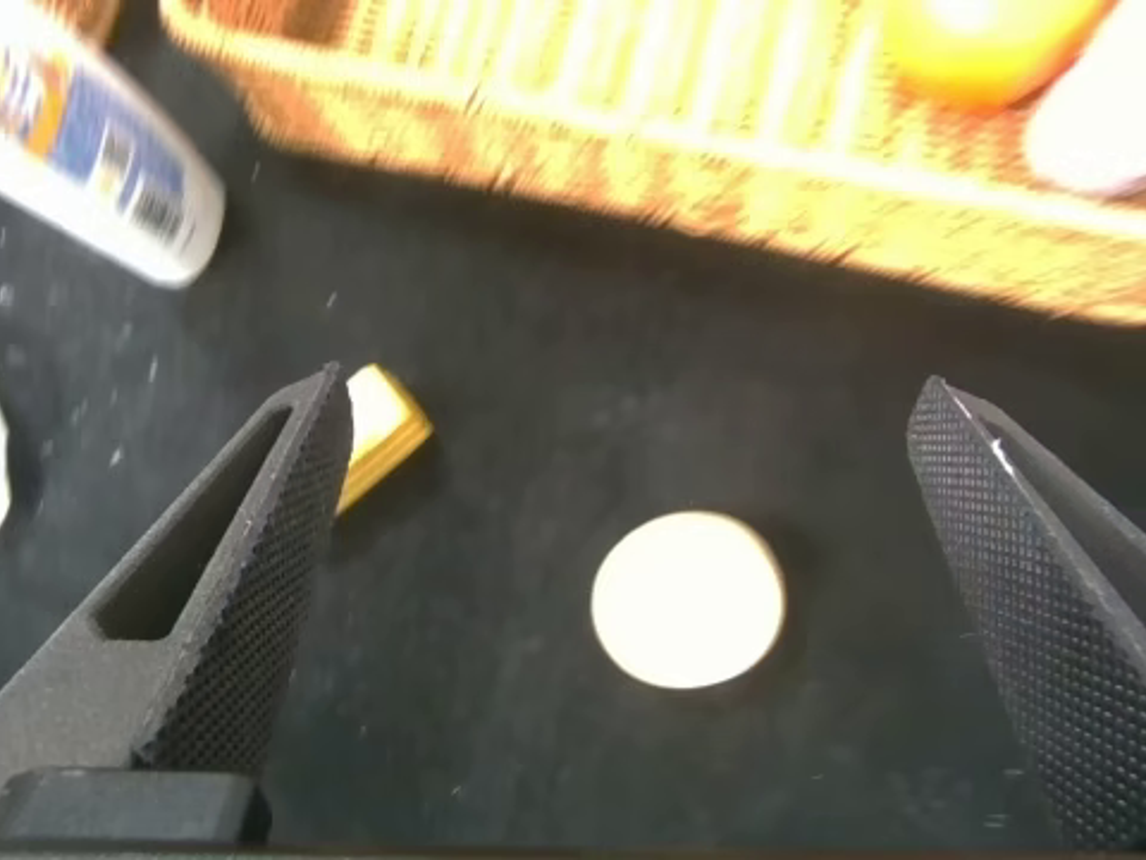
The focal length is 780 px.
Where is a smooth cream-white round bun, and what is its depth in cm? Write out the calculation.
Position in the image: (686, 584)
Opposite edges: (593, 599), (784, 599)
Size in the image = 784 - 593 = 191 px
Actual size ≈ 6.4 cm
Depth = focal length * actual size / size in the image = 780 * 6.4 / 191 = 26.1 cm
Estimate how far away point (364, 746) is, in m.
0.296
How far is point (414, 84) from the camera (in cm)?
26.4
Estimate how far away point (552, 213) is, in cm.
32.2
